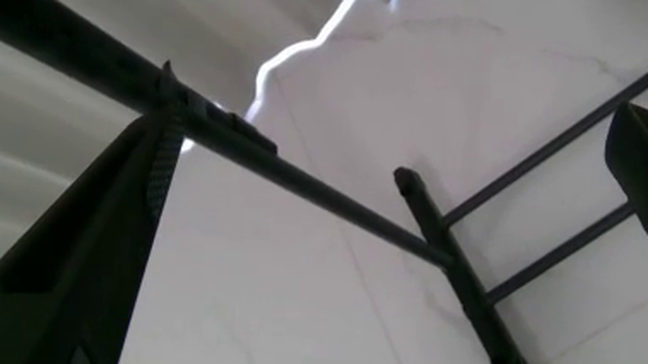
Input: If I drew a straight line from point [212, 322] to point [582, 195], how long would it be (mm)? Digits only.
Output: 720
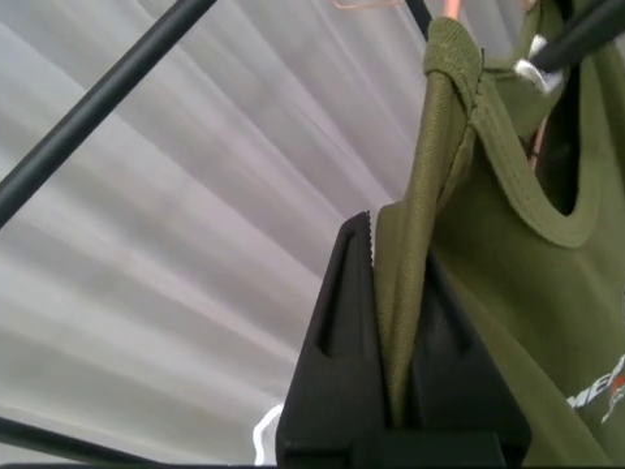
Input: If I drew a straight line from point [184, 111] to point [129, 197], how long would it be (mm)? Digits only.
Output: 243
